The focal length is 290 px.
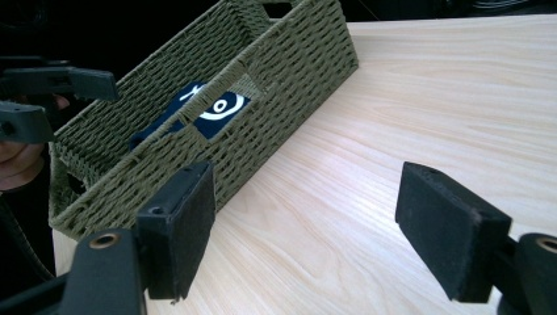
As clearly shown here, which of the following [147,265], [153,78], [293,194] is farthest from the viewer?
[153,78]

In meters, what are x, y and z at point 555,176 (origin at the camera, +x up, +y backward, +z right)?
(-0.014, -0.205, 0.200)

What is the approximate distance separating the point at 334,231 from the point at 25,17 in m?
1.005

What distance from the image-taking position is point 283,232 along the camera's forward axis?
278mm

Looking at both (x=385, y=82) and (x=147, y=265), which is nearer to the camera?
(x=147, y=265)

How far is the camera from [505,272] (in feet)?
0.207

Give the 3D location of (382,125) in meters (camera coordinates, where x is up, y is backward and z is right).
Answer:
(0.035, -0.311, 0.114)

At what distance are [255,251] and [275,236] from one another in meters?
0.024

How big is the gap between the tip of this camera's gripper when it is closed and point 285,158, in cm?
23.5

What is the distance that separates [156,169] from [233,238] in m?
0.105

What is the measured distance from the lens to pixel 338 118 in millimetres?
350

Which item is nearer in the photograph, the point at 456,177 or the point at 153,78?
the point at 456,177

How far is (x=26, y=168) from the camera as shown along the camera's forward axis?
0.824ft

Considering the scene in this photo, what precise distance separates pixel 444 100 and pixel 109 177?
33.5 centimetres

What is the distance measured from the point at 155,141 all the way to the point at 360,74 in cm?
27.6

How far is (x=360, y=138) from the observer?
1.026 feet

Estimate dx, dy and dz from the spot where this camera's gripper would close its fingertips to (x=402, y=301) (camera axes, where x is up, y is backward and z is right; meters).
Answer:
(-0.094, -0.085, 0.078)

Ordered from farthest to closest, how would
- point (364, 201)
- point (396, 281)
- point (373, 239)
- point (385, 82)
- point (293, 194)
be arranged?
point (385, 82) > point (293, 194) > point (364, 201) > point (373, 239) > point (396, 281)

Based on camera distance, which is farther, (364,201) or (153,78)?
(153,78)

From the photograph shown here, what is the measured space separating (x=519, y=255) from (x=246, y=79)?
505 mm

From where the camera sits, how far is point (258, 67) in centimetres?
31.0

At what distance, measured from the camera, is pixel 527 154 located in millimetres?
223

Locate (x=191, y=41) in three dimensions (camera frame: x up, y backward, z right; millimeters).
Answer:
(205, -501, -153)

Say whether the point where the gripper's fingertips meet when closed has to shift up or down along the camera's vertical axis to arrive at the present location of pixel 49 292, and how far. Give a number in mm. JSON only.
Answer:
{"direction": "down", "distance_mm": 21}

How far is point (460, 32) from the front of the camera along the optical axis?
352mm

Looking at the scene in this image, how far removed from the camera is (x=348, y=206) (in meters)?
0.265

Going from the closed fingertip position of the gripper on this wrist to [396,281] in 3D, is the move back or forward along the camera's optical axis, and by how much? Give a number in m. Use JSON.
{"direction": "forward", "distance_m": 0.095}
